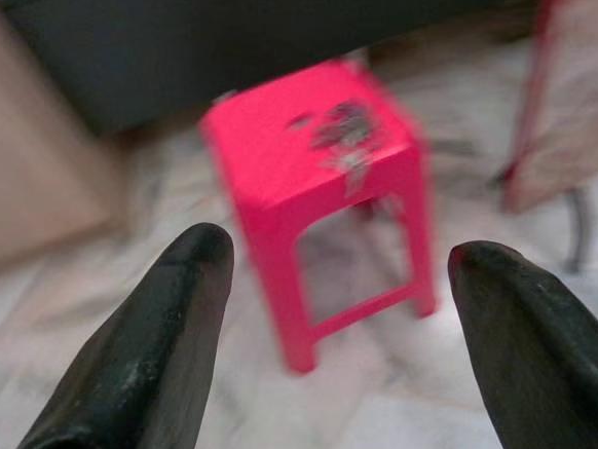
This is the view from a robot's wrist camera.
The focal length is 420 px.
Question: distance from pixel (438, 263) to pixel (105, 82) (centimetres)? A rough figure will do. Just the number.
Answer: 86

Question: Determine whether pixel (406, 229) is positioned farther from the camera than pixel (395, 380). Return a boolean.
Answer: False

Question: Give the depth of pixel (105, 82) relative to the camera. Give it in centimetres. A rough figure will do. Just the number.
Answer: 96

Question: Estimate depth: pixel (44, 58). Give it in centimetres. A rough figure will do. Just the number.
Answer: 90

